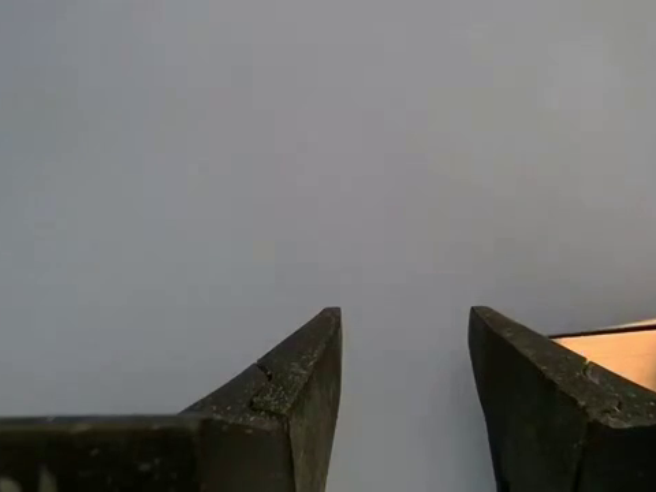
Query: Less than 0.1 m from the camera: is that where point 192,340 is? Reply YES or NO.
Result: NO
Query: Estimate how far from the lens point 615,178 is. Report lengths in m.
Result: 0.349 m
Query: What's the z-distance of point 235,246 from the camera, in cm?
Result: 18.8 cm
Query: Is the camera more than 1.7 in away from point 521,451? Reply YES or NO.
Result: YES
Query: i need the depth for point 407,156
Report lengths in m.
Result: 0.245 m
